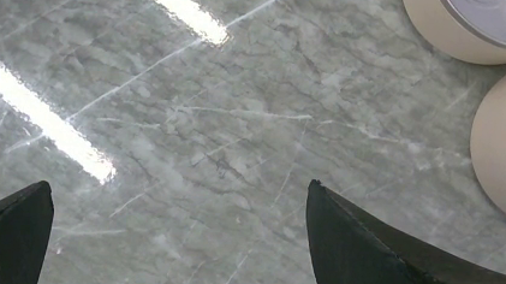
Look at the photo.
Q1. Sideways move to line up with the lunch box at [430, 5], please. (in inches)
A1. right: 5.6in

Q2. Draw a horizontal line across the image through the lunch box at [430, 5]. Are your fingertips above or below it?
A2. below

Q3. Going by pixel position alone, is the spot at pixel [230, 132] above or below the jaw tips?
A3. above

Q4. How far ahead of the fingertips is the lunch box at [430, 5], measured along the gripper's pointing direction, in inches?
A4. approx. 6.0in

